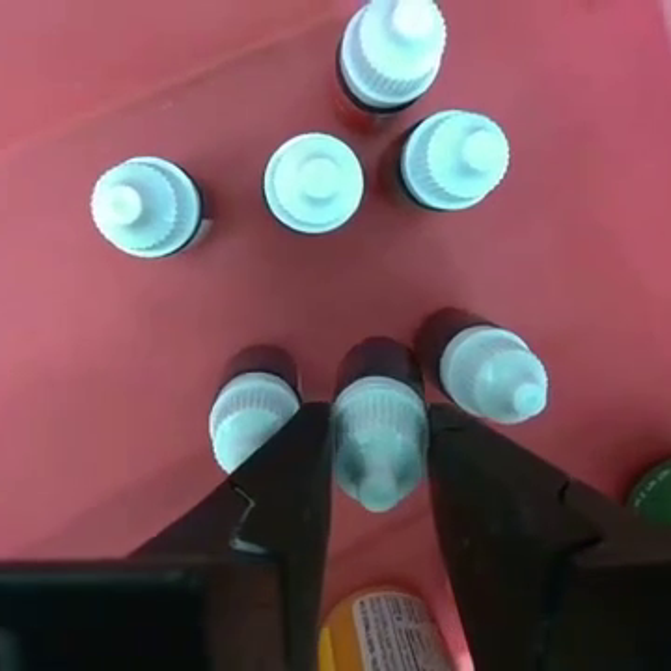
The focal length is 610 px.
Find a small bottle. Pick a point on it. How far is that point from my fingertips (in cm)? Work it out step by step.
Where the fingertips would meet: pixel (391, 437), depth ~ 10.9 cm
Small bottle: pixel (146, 196), depth ~ 9.7 cm
Forward = object depth - fingertip depth = 9.7 - 10.9 = -1.2 cm
Right of the fingertips ~ -4.0 cm
Down from the fingertips ~ -4.0 cm
Straight-line distance = sqrt(forward**2 + right**2 + down**2) = sqrt((-1.2)**2 + (-4.0)**2 + (-4.0)**2) = 5.8 cm
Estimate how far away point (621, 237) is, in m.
0.150
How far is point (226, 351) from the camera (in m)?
0.147
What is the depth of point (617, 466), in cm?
16.2
